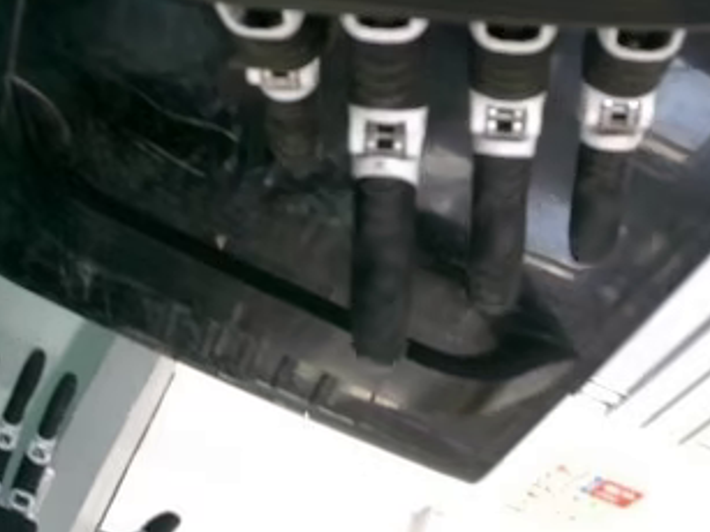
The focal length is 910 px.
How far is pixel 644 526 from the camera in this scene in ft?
3.499

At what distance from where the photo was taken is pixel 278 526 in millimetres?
1143

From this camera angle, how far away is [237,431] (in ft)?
3.719

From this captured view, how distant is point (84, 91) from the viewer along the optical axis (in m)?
0.292

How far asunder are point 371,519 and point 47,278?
83.4 centimetres

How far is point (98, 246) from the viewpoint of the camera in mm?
344

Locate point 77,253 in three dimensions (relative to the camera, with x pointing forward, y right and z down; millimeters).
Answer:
(352, -111, -4)

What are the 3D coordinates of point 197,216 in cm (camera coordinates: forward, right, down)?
(31.8, -5.6, -1.7)

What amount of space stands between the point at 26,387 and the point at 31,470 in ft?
0.134

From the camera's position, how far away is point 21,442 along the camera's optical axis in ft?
1.404

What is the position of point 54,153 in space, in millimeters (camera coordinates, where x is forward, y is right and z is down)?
(315, -109, -39)

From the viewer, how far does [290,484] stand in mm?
1136

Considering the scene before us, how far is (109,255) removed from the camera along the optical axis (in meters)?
0.345

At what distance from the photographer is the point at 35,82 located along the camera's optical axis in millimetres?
294
